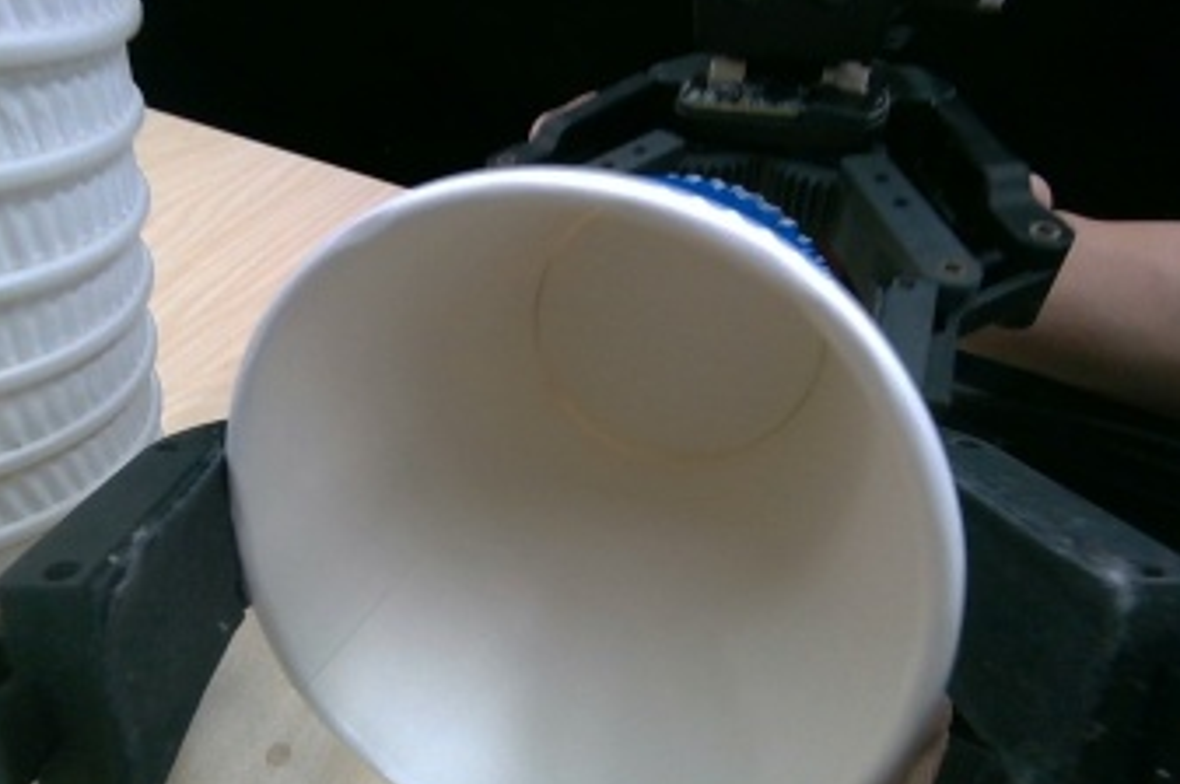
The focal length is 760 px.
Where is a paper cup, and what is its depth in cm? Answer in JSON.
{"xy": [600, 526], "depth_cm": 12.2}
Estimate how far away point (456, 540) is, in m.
0.109
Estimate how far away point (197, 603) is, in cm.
7.9
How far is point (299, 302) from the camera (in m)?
0.077
